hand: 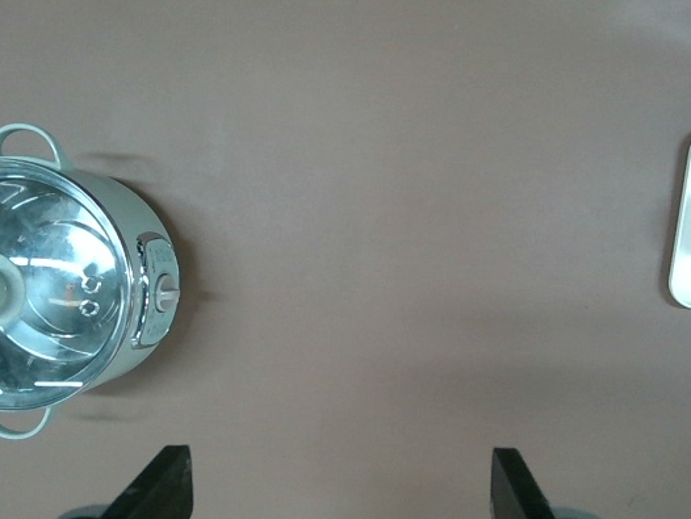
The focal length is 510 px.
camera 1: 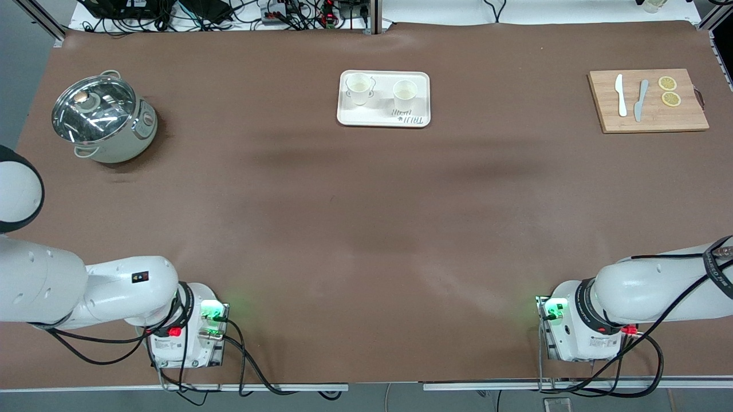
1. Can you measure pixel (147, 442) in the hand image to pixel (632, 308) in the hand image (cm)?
62.5
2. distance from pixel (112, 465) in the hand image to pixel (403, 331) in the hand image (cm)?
40.2
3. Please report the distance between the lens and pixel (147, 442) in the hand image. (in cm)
63.6
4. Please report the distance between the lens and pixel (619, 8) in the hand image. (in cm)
59.8
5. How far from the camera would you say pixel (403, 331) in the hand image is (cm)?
61.9
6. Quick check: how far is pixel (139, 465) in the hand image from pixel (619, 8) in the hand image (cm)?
80.8
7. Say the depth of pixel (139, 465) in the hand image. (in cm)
63.8
